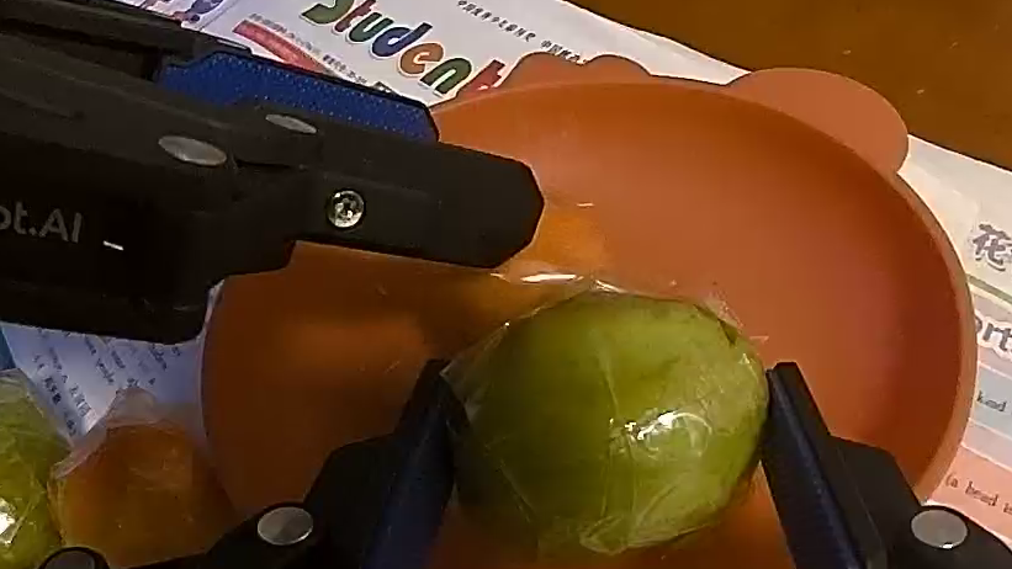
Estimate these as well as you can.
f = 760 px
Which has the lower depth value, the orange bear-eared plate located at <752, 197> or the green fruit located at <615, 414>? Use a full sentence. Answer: When the orange bear-eared plate located at <752, 197> and the green fruit located at <615, 414> are compared by distance to the camera, the closer is the green fruit.
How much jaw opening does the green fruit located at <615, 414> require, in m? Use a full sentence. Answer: The green fruit located at <615, 414> has a width of 0.043 metres.
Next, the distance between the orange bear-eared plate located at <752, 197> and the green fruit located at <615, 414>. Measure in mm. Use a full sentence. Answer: The straight-line distance between the orange bear-eared plate located at <752, 197> and the green fruit located at <615, 414> is 93 millimetres.
